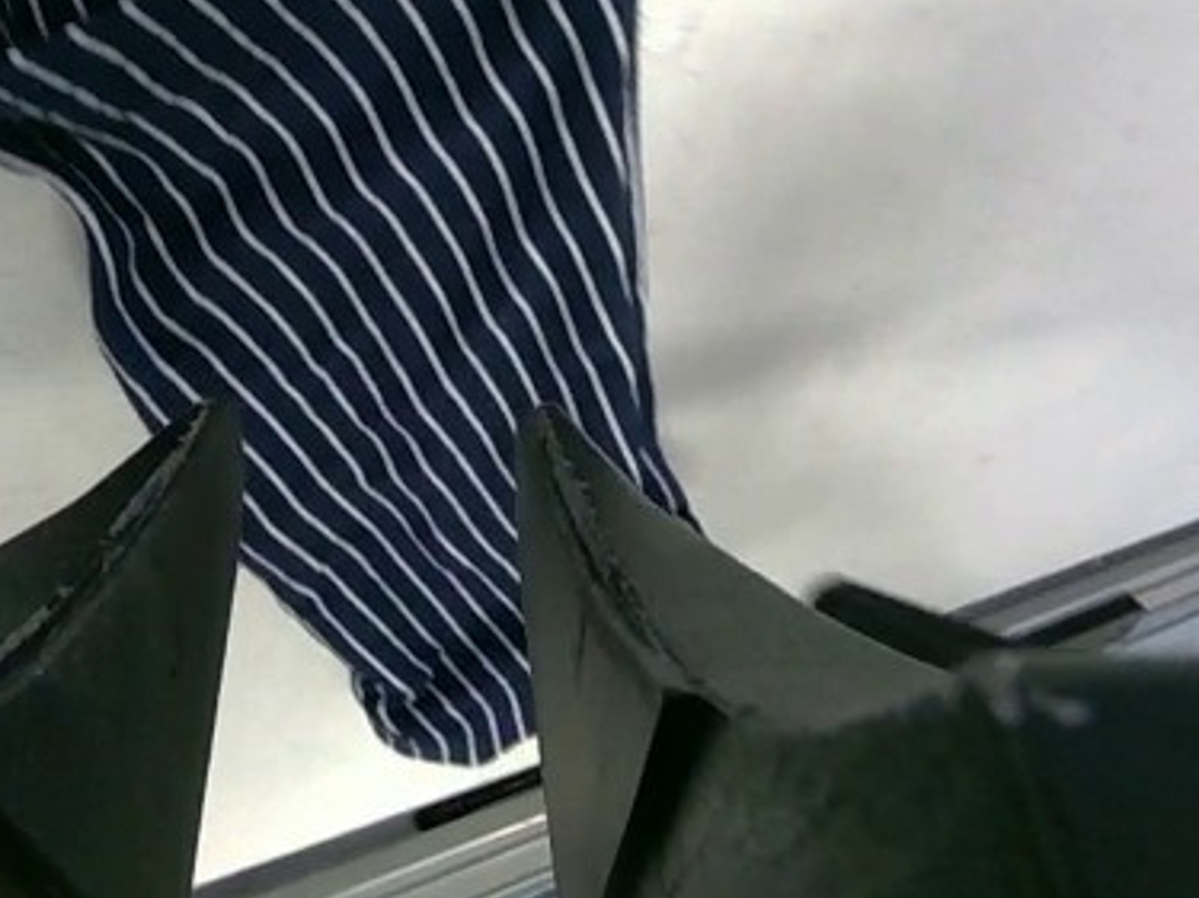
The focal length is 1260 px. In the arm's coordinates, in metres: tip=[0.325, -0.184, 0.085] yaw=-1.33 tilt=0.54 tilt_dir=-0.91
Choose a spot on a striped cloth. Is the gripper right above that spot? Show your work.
Striped cloth: at (308, 39)
Going straight down, the gripper lands at: (216, 190)
Offset right in the picture ≈ 0.015 m
Offset up in the picture ≈ 0.023 m
Picture right, in the arm's axes = (cos(yaw), sin(yaw)) = (cos(-1.33), sin(-1.33)) = (0.238, -0.971)
Picture up, in the arm's axes = (-sin(yaw), cos(yaw)) = (0.971, 0.238)
Move = offset right · picture right + offset up · picture up = 0.015 · (0.238, -0.971) + 0.023 · (0.971, 0.238) = (0.026, -0.009) m
Goal = tip + move = (0.325, -0.184) + (0.026, -0.009) = (0.351, -0.193) m
Distance to move = √(0.026² + (-0.009)²) = 0.028 m
Lined up (within 0.02 m)? 0.028 ≥ 0.02, so no
